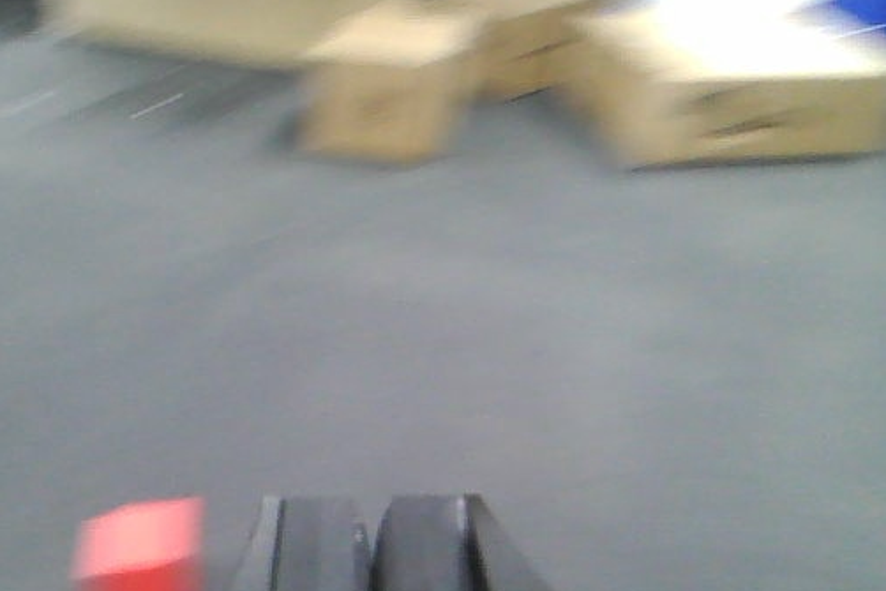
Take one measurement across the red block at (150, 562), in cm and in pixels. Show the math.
Actual size ~ 5.9 cm
Endpoints: (72, 570), (200, 558)
Apparent size = sqrt((200 - 72)**2 + (570 - 558)**2) = 129 px
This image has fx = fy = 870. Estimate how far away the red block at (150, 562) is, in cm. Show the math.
Distance = focal length * actual size / apparent size = 870 * 5.9 / 129 = 39.8 cm
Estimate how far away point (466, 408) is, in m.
0.52
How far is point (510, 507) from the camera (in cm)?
45.0
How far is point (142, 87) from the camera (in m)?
0.99
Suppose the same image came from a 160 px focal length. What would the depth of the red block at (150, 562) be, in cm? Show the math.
Distance = focal length * actual size / apparent size = 160 * 5.9 / 129 = 7.3 cm
